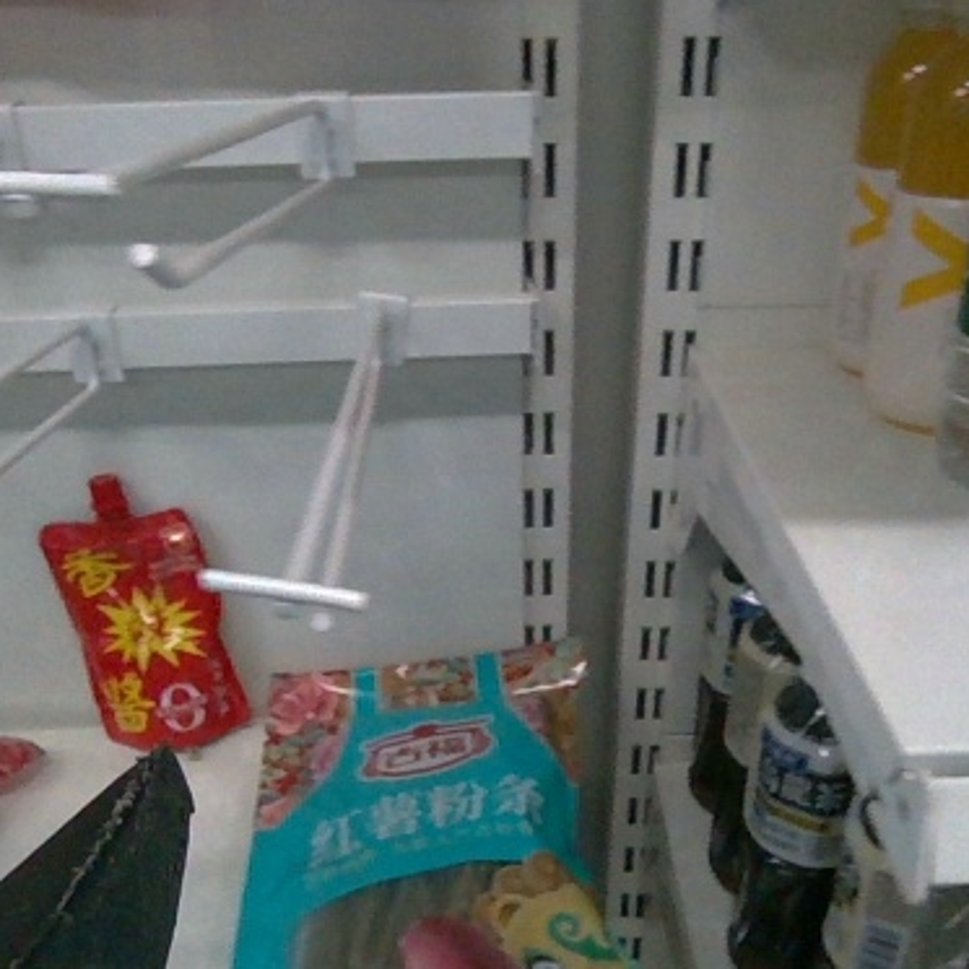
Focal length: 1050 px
### Identify whether the teal snack packet is left or right of the gripper in the image.
Looks like left.

### Would the hand remain short of the teal snack packet following a 300 mm forward move along its axis? (yes/no)
no

